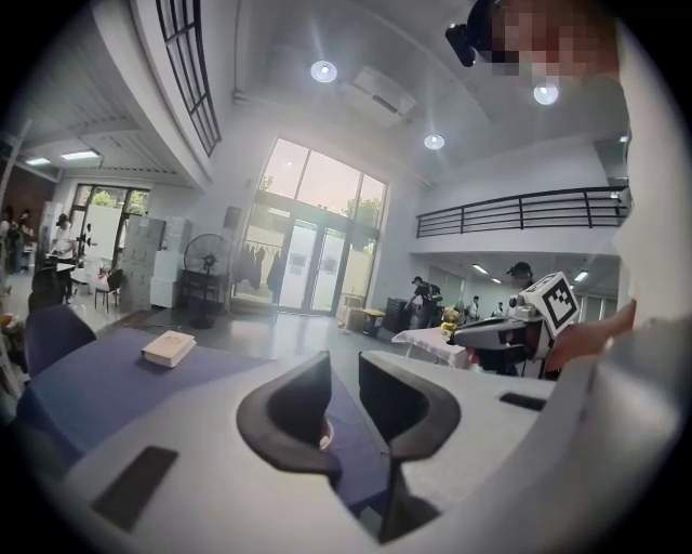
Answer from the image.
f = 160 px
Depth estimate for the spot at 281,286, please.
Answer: 3.71 m.
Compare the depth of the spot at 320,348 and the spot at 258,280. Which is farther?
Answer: The spot at 258,280.
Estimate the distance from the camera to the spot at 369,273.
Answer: 4.75 m.
